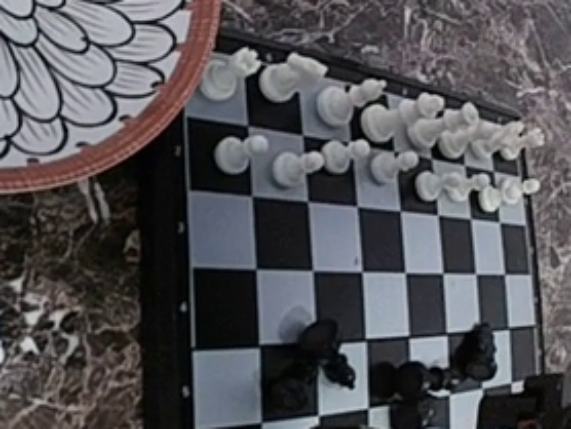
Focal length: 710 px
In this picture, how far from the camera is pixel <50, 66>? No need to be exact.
Looks like 26 cm.
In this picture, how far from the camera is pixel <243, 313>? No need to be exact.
Looks like 29 cm.
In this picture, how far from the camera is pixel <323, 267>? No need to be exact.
Looks like 32 cm.
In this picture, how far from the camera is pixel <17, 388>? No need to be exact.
Looks like 24 cm.
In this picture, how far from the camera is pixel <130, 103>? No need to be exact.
Looks like 26 cm.
